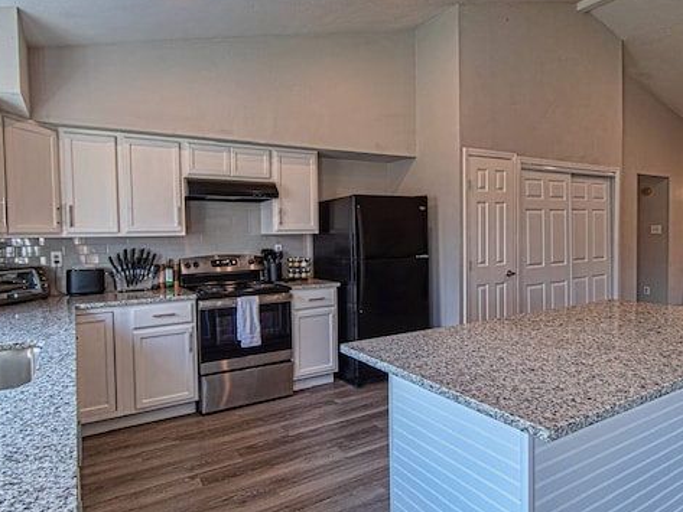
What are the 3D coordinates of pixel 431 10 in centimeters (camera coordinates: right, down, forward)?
(76, -209, 407)

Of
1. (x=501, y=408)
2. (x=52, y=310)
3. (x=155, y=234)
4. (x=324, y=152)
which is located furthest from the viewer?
(x=324, y=152)

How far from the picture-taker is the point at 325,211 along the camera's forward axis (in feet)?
14.3

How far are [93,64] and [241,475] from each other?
2788 millimetres

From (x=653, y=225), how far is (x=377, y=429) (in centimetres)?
612

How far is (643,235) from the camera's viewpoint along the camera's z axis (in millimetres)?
7364

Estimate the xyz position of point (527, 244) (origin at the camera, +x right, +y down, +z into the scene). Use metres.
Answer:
(1.82, -0.12, 4.74)

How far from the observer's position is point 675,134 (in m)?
6.87

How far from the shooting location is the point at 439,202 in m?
4.34

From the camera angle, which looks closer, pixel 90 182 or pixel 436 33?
pixel 90 182

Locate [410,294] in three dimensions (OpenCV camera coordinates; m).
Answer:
(0.60, 0.34, 4.21)

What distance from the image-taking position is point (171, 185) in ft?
11.7

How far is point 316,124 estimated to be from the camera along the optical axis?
4028 mm

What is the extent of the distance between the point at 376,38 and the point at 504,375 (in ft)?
11.9

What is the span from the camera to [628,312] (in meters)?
2.60

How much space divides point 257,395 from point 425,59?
10.9ft

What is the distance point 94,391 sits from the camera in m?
3.05

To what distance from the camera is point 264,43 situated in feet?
12.3

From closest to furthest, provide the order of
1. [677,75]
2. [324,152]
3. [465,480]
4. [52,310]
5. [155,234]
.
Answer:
[465,480] → [52,310] → [155,234] → [324,152] → [677,75]

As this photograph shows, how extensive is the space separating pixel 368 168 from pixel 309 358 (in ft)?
6.62

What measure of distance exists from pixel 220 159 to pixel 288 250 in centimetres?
111

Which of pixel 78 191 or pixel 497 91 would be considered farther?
pixel 497 91
